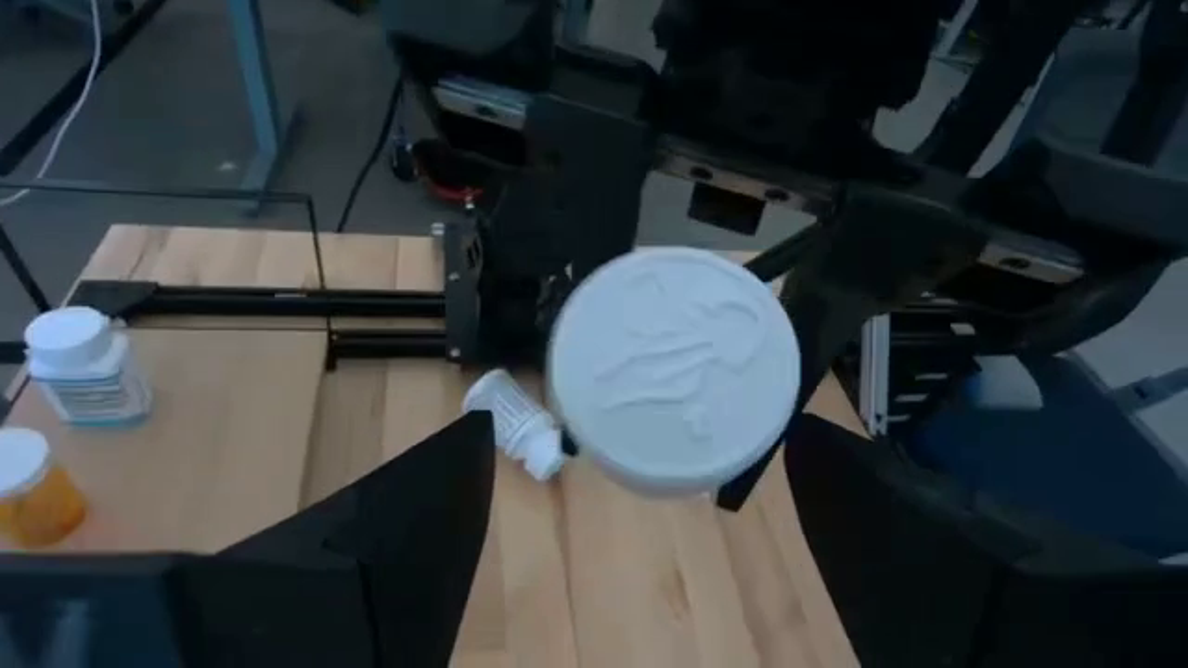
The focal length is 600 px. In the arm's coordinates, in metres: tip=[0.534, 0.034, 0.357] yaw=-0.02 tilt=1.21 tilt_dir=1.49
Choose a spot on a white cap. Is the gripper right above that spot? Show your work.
White cap: at (674, 351)
Going straight down, the gripper lands at: (653, 444)
Error right in the picture ≈ -0.002 m
Error up in the picture ≈ -0.002 m
Picture right, in the arm's axes = (cos(yaw), sin(yaw)) = (cos(-0.02), sin(-0.02)) = (1.000, -0.020)
Picture up, in the arm's axes = (-sin(yaw), cos(yaw)) = (0.020, 1.000)
Move = error right × picture right + error up × picture up = -0.002 × (1.000, -0.020) + (-0.002) × (0.020, 1.000) = (-0.002, -0.002) m
New position = tip + move = (0.534, 0.034) + (-0.002, -0.002) = (0.532, 0.032) m
Length of the move = √((-0.002)² + (-0.002)²) = 0.003 m
Lined up (within 0.02 m)? 0.003 < 0.02, so yes
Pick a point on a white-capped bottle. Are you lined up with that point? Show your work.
White-capped bottle: at (84, 372)
Going straight down, the gripper lands at: (653, 444)
Error right in the picture ≈ -0.309 m
Error up in the picture ≈ 0.202 m
Picture right, in the arm's axes = (cos(yaw), sin(yaw)) = (cos(-0.02), sin(-0.02)) = (1.000, -0.020)
Picture up, in the arm's axes = (-sin(yaw), cos(yaw)) = (0.020, 1.000)
Move = error right × picture right + error up × picture up = -0.309 × (1.000, -0.020) + 0.202 × (0.020, 1.000) = (-0.305, 0.208) m
New position = tip + move = (0.534, 0.034) + (-0.305, 0.208) = (0.229, 0.242) m
Length of the move = √((-0.305)² + 0.208²) = 0.369 m
Lined up (within 0.02 m)? 0.369 ≥ 0.02, so no
